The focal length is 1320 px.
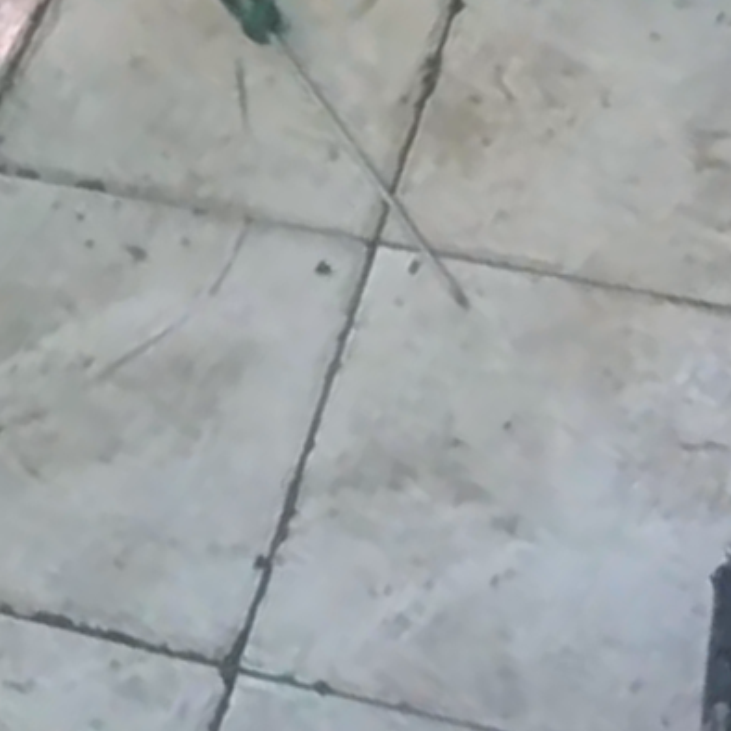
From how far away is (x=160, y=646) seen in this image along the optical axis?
2.543 ft

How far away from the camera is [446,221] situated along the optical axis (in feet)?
2.946

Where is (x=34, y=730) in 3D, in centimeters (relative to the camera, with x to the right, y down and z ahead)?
(-19.0, 21.0, 76.3)

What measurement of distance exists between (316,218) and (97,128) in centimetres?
18.5

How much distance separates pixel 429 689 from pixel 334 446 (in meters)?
0.167

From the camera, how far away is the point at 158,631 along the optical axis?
779 mm

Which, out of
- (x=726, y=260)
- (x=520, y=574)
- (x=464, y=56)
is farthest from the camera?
(x=464, y=56)

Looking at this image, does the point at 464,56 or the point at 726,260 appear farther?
the point at 464,56

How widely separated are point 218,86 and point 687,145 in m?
0.338

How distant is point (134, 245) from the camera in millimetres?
919

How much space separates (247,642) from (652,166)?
41.9 centimetres

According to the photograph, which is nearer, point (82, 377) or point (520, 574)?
point (520, 574)

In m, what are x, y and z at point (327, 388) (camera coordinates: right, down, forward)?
(-0.024, 0.015, 0.849)

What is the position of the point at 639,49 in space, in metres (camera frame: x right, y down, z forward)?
(0.198, -0.227, 0.958)

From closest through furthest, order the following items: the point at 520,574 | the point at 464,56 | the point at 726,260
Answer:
the point at 520,574, the point at 726,260, the point at 464,56

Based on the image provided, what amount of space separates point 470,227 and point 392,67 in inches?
5.87

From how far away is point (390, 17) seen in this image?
3.247ft

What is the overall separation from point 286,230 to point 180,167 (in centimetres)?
9.8

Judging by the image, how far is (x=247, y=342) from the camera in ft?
2.856

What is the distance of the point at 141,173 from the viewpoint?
951 millimetres

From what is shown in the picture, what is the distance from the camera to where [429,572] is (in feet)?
2.541

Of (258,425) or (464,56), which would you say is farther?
(464,56)

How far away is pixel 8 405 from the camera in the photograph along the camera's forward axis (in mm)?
869
